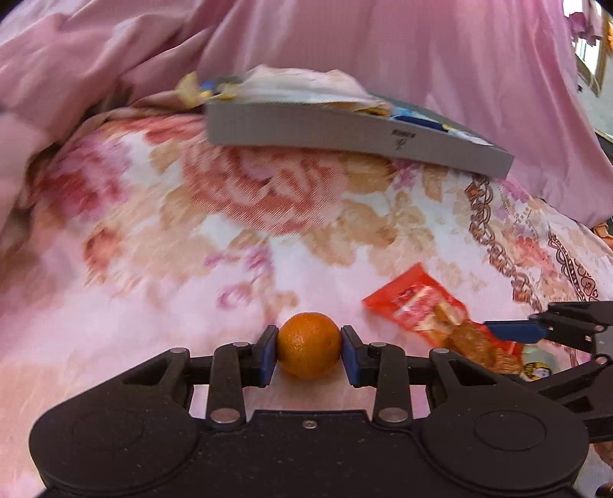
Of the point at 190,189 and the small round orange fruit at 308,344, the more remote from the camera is the point at 190,189.
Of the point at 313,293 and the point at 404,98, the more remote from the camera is the point at 404,98.
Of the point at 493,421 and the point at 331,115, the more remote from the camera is the point at 331,115.
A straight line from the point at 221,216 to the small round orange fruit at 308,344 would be 14.2 centimetres long.
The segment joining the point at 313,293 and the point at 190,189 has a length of 13.4 centimetres.
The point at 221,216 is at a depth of 22.4 centimetres.
